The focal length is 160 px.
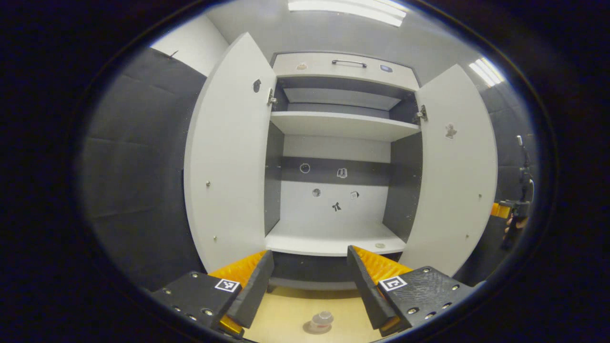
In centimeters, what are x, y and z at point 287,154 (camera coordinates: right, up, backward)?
(-8.1, 10.6, -71.0)

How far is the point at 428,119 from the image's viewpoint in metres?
0.344

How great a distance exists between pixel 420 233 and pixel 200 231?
1.837 ft

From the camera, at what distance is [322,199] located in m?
0.718

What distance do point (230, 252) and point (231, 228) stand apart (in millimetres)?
61

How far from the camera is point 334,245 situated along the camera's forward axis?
0.491 meters

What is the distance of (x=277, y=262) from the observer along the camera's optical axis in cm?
60.6

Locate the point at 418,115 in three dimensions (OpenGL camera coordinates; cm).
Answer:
(39.7, 23.6, -38.5)

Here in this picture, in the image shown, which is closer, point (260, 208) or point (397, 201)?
point (260, 208)

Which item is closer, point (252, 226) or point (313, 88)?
point (252, 226)

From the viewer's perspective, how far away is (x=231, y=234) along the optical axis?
26.8 centimetres

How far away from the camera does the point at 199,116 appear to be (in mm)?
159

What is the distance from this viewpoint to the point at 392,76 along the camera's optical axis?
379mm

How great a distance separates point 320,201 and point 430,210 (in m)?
0.495

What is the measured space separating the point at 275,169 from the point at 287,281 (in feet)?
1.759

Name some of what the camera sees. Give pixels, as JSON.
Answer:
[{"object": "clear plastic bottle", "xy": [321, 321]}, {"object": "wooden tabletop", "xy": [286, 319]}]

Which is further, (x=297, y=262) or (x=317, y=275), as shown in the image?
(x=297, y=262)

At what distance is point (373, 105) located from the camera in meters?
0.619
